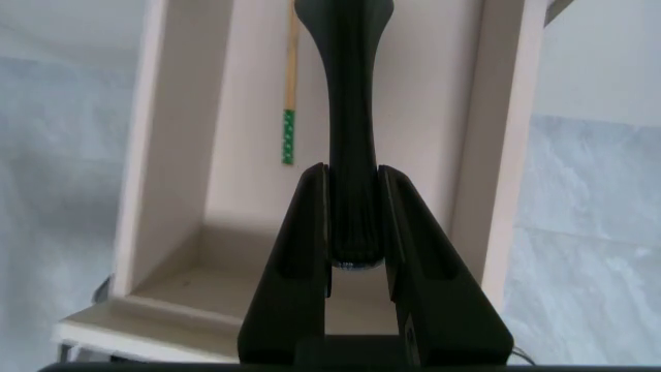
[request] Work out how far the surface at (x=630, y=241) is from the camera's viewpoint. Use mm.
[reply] ~741 mm
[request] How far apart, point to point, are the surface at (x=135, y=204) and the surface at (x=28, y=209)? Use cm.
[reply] ~89.9 cm
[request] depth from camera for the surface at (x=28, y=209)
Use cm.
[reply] ~93.0 cm
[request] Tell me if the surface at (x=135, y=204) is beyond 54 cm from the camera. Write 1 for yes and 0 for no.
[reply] 0
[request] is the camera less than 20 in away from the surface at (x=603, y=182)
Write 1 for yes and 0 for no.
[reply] 0
